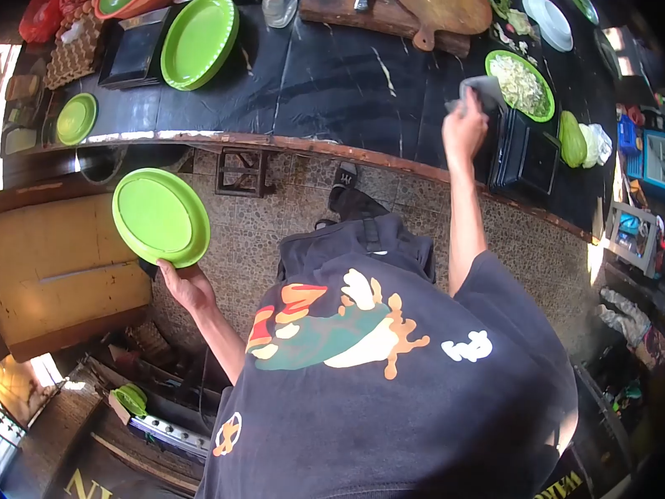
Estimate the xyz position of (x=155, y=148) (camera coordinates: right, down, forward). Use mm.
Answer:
(-1062, -621, 1190)

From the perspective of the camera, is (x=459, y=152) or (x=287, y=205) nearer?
(x=459, y=152)

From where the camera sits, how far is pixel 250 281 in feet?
4.908

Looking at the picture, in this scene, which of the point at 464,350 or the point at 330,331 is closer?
the point at 464,350

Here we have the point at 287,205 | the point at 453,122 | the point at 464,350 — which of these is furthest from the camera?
the point at 287,205

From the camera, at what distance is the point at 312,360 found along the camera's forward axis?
0.246m

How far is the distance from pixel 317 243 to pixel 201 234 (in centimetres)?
21.1

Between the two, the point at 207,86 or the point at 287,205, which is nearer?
the point at 207,86

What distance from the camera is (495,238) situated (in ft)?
4.603

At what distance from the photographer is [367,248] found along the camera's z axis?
0.431 m

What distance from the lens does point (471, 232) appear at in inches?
14.44

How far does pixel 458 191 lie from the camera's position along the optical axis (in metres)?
0.379

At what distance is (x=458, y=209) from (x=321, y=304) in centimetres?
26.6

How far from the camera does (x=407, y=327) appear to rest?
0.795 feet

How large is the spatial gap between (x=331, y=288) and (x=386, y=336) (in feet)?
0.440

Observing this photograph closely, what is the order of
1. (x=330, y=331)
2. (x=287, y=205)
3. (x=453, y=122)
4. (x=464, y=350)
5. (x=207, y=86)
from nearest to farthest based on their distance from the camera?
(x=464, y=350) → (x=330, y=331) → (x=453, y=122) → (x=207, y=86) → (x=287, y=205)

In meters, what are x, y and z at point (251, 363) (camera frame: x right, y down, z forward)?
(-0.097, 0.140, 0.282)

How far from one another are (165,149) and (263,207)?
28.61 inches

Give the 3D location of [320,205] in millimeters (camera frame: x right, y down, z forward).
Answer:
(-64, -233, 1346)

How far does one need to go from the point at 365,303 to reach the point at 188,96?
0.550m

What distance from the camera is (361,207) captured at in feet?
2.005

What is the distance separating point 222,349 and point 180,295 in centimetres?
12.2

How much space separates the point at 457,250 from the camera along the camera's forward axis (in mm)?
385
